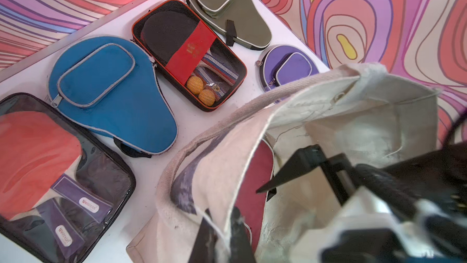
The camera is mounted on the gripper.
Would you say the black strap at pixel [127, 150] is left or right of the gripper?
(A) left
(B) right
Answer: (A)
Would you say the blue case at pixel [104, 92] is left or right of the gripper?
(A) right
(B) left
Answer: (B)
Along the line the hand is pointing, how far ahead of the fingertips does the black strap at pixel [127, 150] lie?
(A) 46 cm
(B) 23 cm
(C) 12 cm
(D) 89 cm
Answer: (B)
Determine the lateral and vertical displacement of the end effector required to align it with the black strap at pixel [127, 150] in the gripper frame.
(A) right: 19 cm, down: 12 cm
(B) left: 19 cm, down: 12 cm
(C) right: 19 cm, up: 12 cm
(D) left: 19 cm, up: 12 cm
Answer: (B)
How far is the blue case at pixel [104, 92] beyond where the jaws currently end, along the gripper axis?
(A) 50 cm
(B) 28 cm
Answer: (B)
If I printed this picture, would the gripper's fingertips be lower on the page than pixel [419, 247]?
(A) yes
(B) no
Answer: (B)
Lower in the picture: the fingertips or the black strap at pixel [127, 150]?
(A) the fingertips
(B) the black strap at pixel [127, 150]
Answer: (A)
